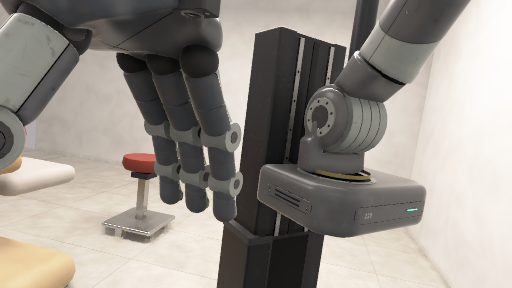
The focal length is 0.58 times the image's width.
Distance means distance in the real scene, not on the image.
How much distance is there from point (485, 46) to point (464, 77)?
34.0 centimetres

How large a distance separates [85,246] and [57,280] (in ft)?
2.23

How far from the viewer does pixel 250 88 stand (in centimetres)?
67.3

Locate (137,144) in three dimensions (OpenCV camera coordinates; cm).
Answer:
(-194.1, 0.8, 495.4)

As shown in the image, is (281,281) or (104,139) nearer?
(281,281)

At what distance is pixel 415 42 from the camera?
423 millimetres

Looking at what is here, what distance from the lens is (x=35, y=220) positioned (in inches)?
103.77

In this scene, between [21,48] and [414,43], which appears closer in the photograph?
[21,48]

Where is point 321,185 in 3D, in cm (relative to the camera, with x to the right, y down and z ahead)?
(10.3, 6.5, 47.7)

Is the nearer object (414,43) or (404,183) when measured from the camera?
(414,43)

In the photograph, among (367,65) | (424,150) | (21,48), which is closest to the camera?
(21,48)

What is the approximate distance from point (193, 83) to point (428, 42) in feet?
1.24

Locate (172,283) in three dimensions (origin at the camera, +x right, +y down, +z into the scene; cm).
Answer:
(-54.5, 91.0, 197.4)

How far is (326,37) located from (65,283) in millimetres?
3934

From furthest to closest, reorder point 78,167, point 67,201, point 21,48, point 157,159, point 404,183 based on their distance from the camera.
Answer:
point 78,167 > point 67,201 > point 404,183 > point 157,159 > point 21,48

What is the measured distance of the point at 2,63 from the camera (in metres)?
0.12

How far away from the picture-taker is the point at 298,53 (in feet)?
2.01

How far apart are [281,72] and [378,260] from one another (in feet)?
8.54

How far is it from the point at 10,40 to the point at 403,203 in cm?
56.1

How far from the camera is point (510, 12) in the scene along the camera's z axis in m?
2.10

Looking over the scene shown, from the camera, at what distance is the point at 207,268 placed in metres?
2.21

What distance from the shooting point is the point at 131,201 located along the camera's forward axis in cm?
340.0

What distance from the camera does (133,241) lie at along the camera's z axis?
247.6cm
